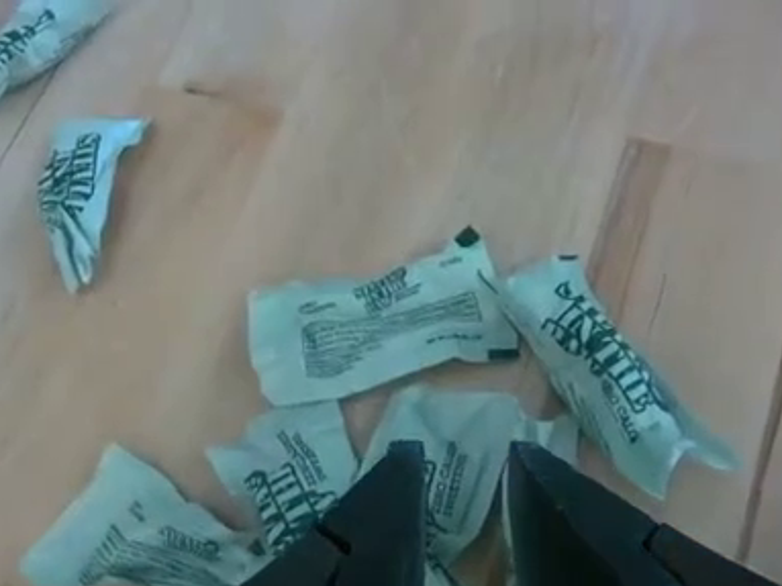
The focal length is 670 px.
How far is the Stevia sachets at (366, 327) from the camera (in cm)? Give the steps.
Physical size ≈ 5.6 cm
Opposite edges: (249, 358), (496, 295)
Size in the image = √((496 - 249)² + (358 - 295)²) = 255 px
Distance = focal length × physical size / size in the image = 670 × 5.6 / 255 = 14.7 cm
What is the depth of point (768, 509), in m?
0.128
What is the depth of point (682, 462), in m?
0.134
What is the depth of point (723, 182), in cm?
15.0
